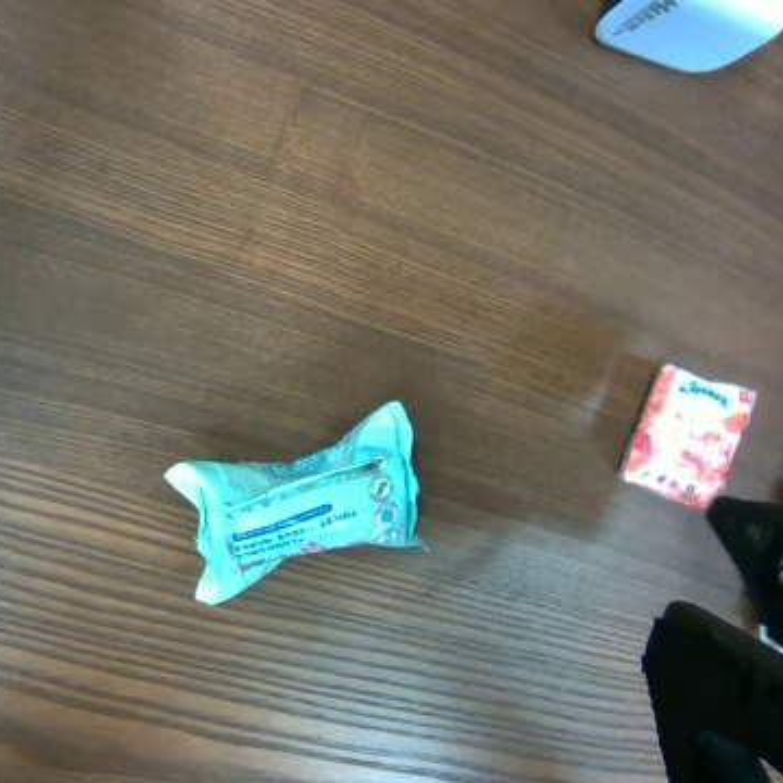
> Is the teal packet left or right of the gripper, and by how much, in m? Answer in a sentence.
The horizontal offset in the image from the tool tip to the teal packet is 0.011 m to the right.
